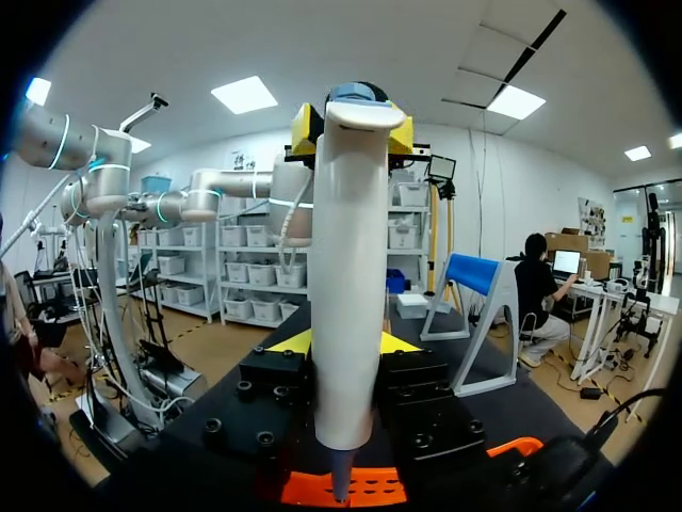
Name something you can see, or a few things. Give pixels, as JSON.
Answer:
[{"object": "pipette", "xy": [346, 267]}]

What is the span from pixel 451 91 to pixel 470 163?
3.509 feet

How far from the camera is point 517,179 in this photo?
2433mm

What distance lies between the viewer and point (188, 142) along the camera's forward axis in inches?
107.04

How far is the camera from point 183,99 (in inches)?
64.12

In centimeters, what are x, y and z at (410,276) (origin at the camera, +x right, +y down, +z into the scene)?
(80.1, 34.0, 265.7)

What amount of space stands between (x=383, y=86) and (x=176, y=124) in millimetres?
2746

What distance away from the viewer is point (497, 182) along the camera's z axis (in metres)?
2.476

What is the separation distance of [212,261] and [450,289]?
10.028 feet

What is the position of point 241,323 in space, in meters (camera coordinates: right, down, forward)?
(-1.290, 0.929, 2.476)

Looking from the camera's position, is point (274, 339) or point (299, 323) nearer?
point (274, 339)

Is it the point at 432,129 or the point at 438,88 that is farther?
the point at 432,129

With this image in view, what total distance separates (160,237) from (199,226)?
85.9 centimetres

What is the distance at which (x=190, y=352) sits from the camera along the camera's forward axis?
1599 mm

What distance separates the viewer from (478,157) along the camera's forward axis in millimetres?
2479

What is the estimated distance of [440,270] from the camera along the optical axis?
8.352ft

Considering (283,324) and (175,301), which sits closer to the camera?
(283,324)

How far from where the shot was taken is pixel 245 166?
2.815 meters
